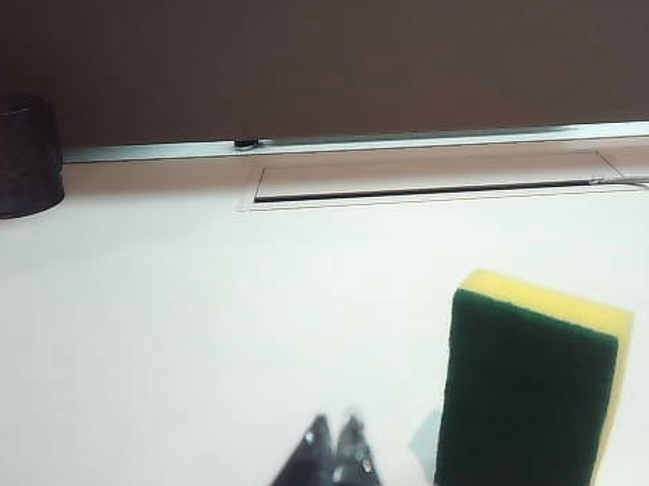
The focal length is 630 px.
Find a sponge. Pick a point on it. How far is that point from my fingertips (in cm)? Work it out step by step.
Where the fingertips would meet: pixel (343, 437), depth ≈ 21.8 cm
Sponge: pixel (538, 355), depth ≈ 26.4 cm
Forward = object depth - fingertip depth = 26.4 - 21.8 = 4.6 cm
Right of the fingertips ≈ 7.7 cm
Down from the fingertips ≈ -1.6 cm
Distance = √(forward² + right² + down²) = √(4.6² + 7.7² + (-1.6)²) = 9.1 cm
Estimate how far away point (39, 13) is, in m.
0.642
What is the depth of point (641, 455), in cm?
32.1
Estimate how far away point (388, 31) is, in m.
0.681
